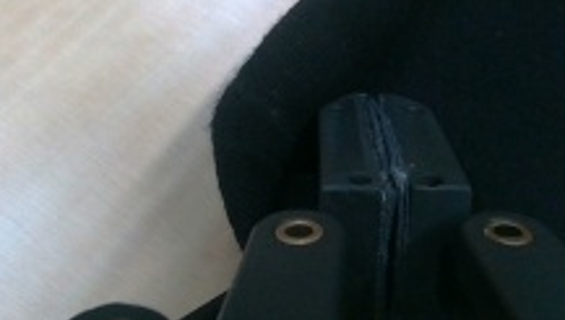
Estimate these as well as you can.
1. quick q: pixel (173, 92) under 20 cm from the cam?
yep
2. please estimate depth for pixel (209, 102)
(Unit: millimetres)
approximately 111 mm
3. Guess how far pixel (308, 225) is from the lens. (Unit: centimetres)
approximately 7.4 cm
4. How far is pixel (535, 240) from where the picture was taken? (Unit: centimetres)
approximately 6.9 cm
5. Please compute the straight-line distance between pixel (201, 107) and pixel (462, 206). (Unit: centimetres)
approximately 5.7 cm
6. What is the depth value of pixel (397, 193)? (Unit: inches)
approximately 3.1 in
